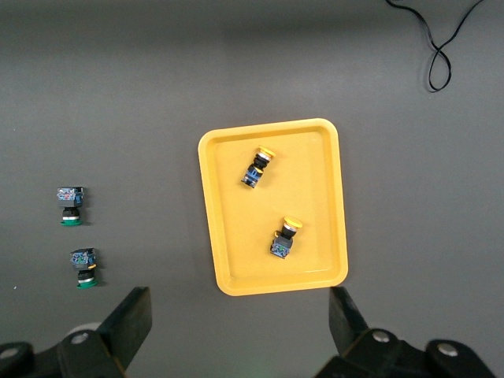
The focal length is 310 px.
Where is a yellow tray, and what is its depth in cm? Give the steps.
Pixel: (300, 183)
Opposite edges: (266, 124), (283, 290)
Size in pixels = sqrt((283 - 266)^2 + (290 - 124)^2) = 167 px
Real size ≈ 33.0 cm
Depth = focal length * real size / size in pixels = 310 * 33.0 / 167 = 61.3 cm
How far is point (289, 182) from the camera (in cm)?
61.0
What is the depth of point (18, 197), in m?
0.64
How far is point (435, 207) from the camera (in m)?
0.61
